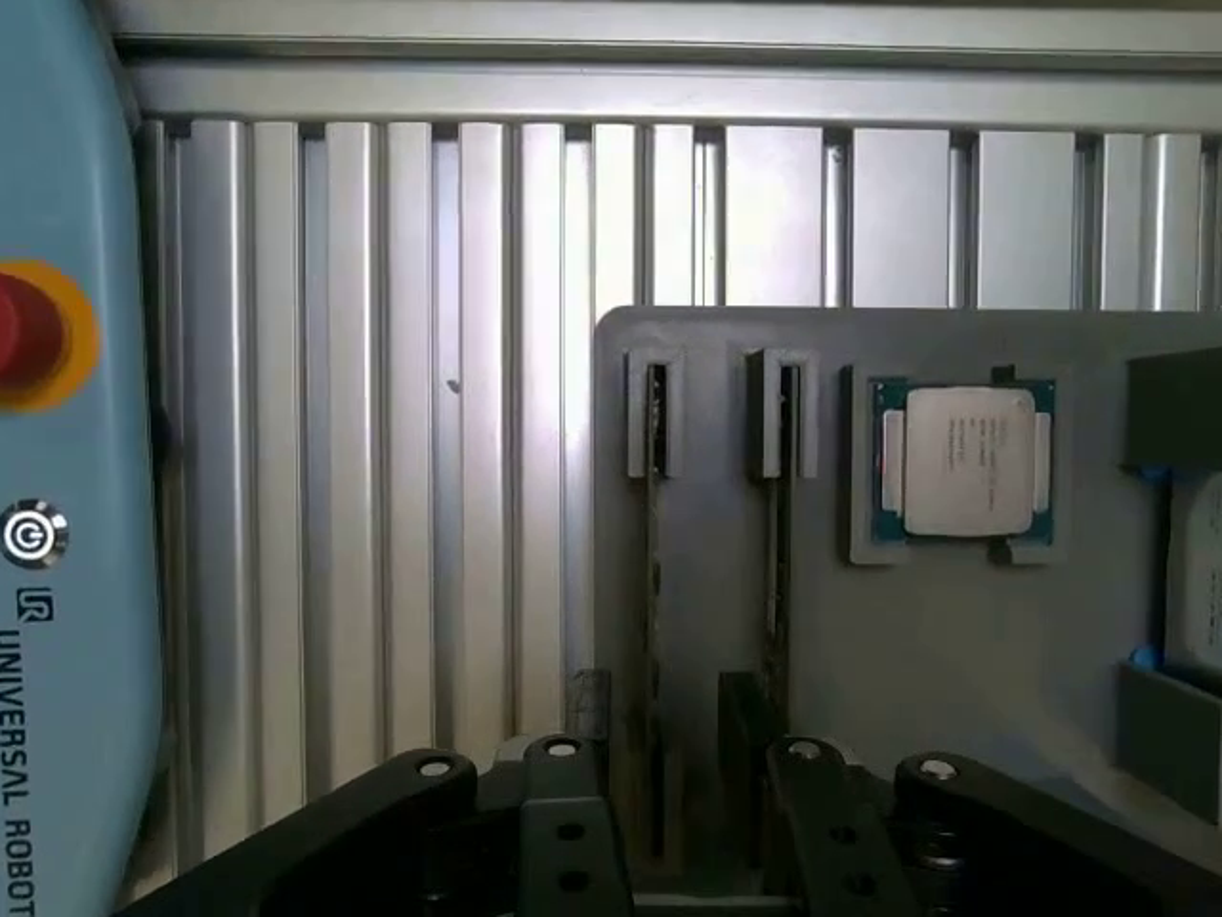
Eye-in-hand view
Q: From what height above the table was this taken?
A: 22.8 centimeters
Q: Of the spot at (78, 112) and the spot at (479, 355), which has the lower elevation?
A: the spot at (479, 355)
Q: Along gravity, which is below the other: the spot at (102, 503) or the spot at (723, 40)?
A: the spot at (723, 40)
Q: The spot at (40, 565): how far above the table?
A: 3.9 centimeters
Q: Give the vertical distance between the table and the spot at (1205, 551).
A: 2.6 centimeters
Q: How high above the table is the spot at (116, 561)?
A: 3.9 centimeters
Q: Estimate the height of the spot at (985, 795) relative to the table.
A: 13.6 centimeters
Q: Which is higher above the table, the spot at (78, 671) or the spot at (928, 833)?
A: the spot at (928, 833)
